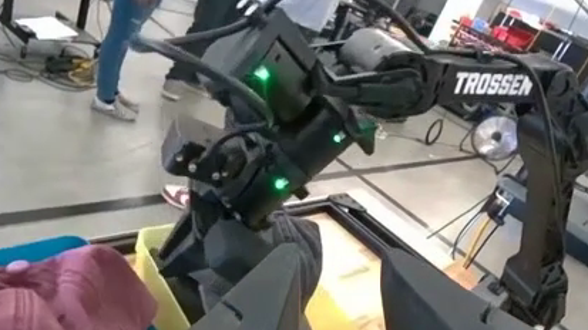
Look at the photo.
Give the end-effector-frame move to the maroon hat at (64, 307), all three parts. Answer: 7.8 inches left, 6.1 inches down and 8.2 inches forward
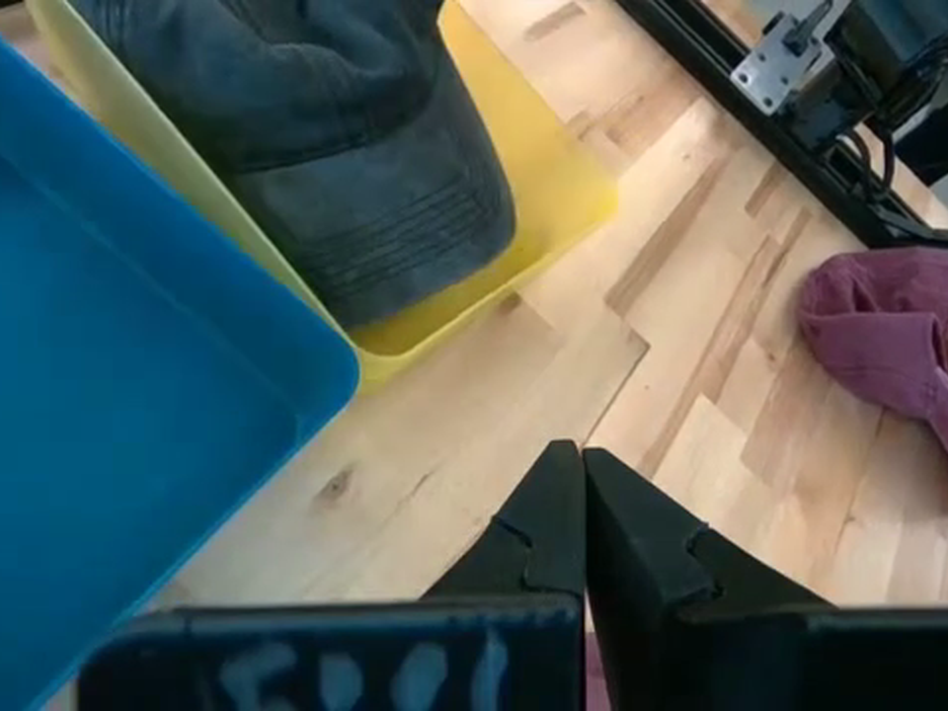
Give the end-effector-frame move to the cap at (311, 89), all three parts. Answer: 4.3 inches left, 2.9 inches up and 8.6 inches forward
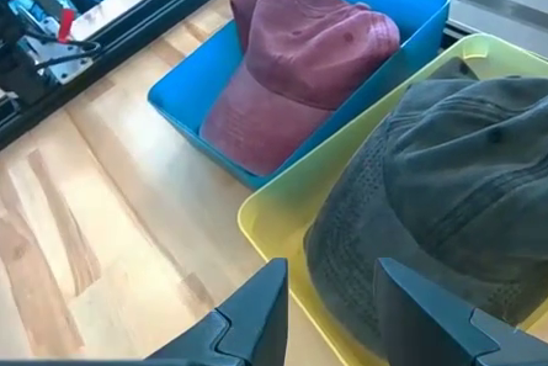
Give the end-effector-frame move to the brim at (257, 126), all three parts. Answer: 2.0 inches left, 0.2 inches up and 10.4 inches forward
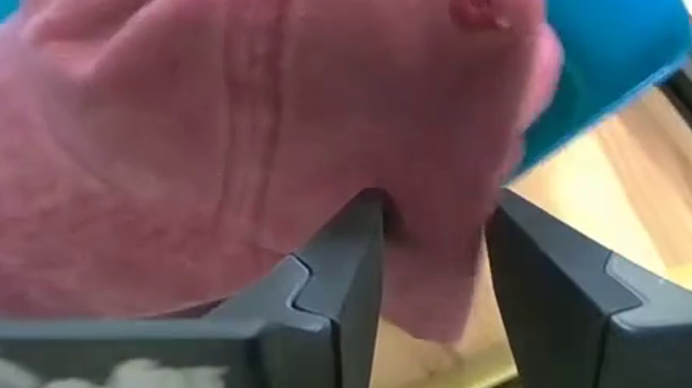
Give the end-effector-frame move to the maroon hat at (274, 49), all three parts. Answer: 1.4 inches left, 1.4 inches up and 0.1 inches forward
